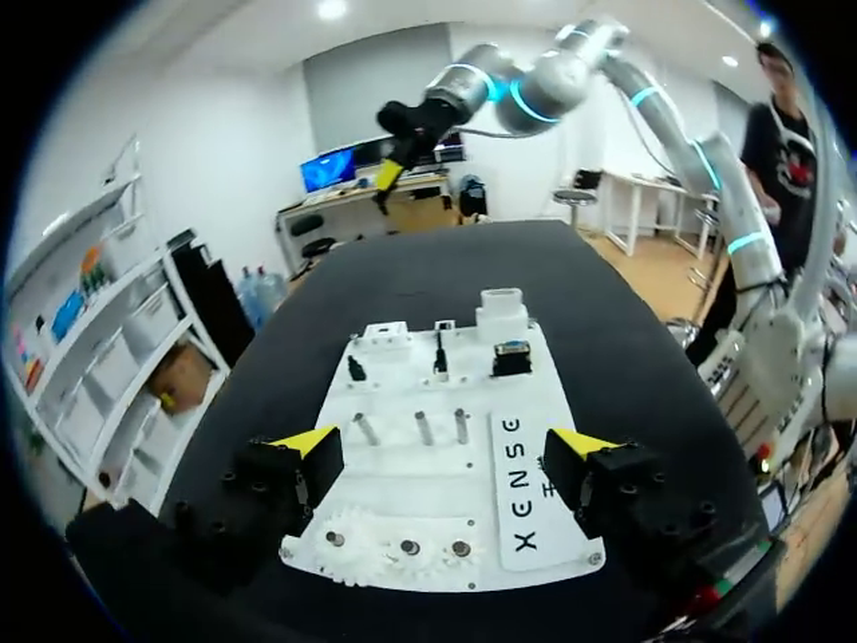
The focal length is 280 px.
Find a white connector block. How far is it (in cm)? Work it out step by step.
Position in the image: (501, 315)
Edges: (476, 318), (528, 313)
Size in pixels = √((528 − 476)² + (318 − 313)²) = 52 px
Real size ≈ 6.3 cm
Distance from the camera = focal length × real size ÷ size in pixels = 280 × 6.3 ÷ 52 = 33.9 cm
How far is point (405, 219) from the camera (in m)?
1.709
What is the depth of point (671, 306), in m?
1.547
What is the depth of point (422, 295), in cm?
46.9
